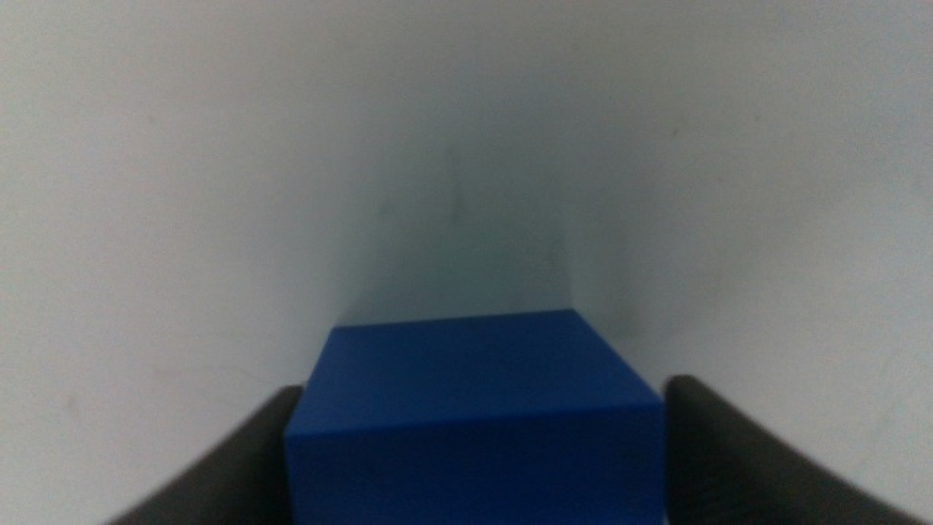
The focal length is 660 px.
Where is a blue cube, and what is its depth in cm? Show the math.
Location: (477, 420)
Opposite edges: (292, 417), (662, 417)
Apparent span = 662 − 292 = 370 px
Physical span ≈ 5.4 cm
Depth = focal length × physical span / apparent span = 660 × 5.4 / 370 = 9.6 cm
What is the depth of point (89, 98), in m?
0.133
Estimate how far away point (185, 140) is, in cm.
13.6
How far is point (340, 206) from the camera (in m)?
0.140
